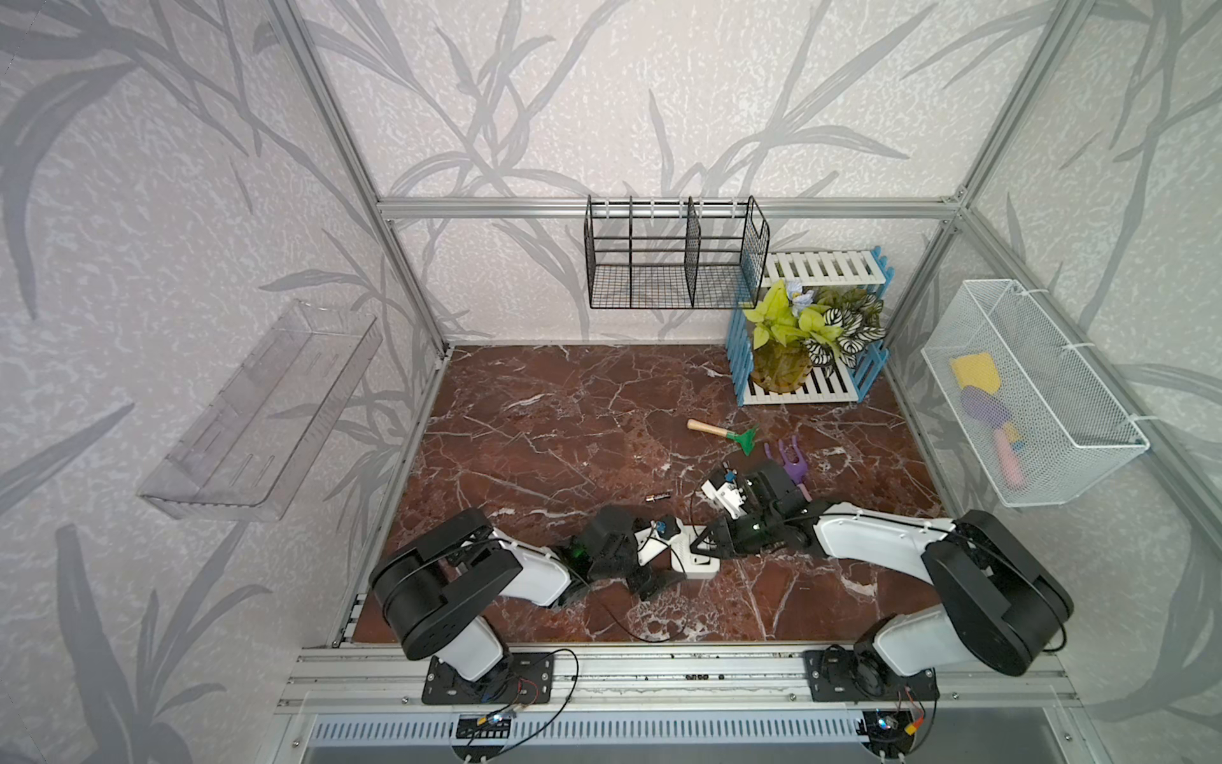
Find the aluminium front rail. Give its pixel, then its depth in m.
(589, 677), 0.766 m
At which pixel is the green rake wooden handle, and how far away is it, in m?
(745, 438), 1.044 m
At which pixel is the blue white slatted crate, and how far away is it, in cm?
(848, 380), 113.8 cm
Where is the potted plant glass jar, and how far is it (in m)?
(802, 332), 0.917 m
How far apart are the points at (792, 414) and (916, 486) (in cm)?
28.7
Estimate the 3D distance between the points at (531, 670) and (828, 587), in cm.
53.1
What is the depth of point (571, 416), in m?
1.089
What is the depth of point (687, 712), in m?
0.733
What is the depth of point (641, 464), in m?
1.009
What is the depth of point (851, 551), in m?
0.604
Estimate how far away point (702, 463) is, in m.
1.006
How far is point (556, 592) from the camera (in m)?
0.637
